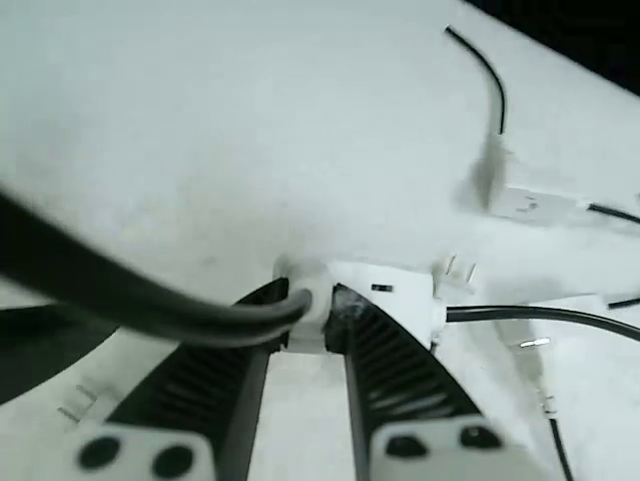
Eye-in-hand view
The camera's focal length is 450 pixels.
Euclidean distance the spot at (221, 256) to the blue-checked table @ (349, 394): no blue-checked table in this image
Distance (the table @ (200, 120), the spot at (76, 156)): 0.09 m
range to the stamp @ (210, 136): no stamp visible
the spot at (157, 175) distance from lens: 0.32 m
distance camera to the spot at (362, 399): 0.09 m
